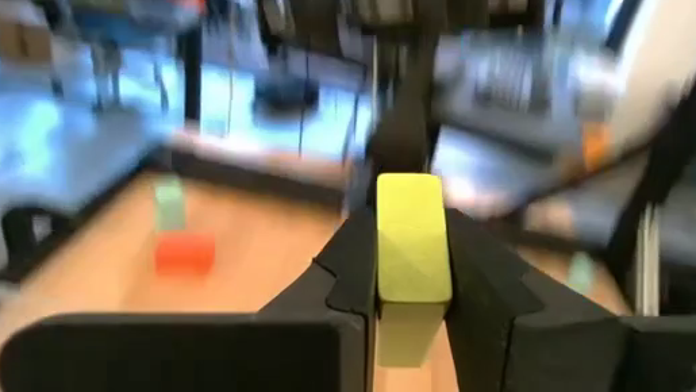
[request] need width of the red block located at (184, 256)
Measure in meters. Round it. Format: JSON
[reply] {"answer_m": 0.06}
